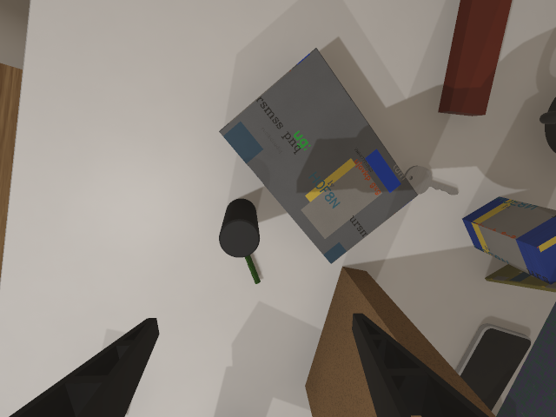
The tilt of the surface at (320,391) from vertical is 0°.
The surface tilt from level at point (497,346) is 0°.
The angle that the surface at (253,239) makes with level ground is 1°.
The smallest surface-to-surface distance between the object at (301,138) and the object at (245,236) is 22 mm.
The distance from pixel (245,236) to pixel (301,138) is 86 mm.
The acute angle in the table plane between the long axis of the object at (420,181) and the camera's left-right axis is 18°.
